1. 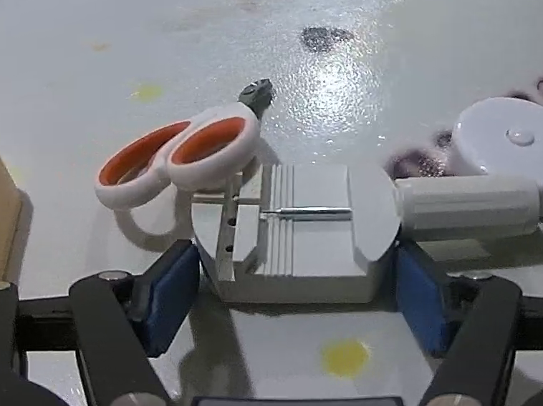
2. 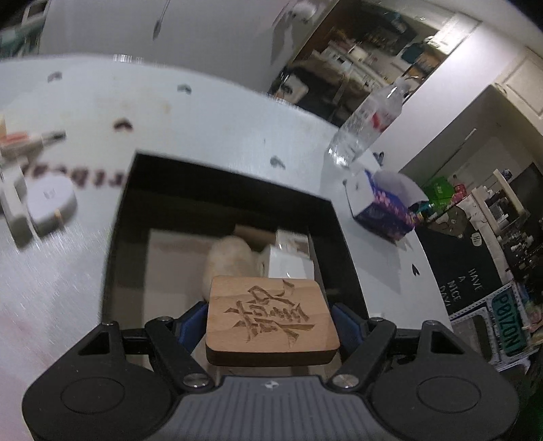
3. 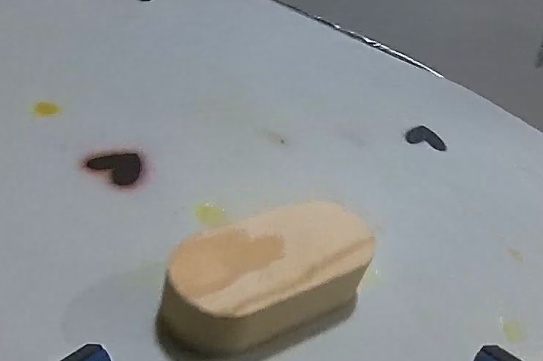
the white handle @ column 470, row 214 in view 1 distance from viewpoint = 14.8 cm
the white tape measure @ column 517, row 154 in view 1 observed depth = 18.3 cm
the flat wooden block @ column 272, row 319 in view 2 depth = 12.5 cm
